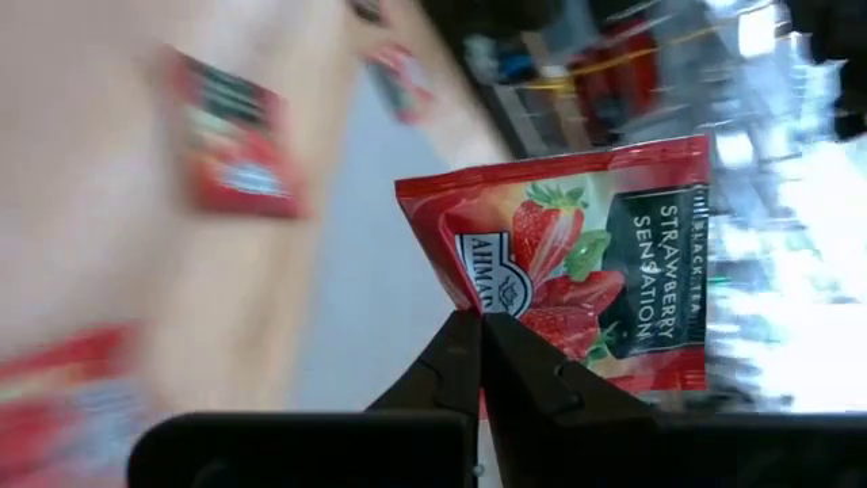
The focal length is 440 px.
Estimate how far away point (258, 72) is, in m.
0.244
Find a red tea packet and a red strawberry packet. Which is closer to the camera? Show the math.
Red tea packet: at (73, 407), depth ≈ 13.4 cm
Red strawberry packet: at (564, 236), depth ≈ 11.2 cm
Compare the depths: 11.2 < 13.4
Closer to the camera: red strawberry packet
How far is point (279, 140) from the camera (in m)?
0.244
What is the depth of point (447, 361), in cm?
7.4
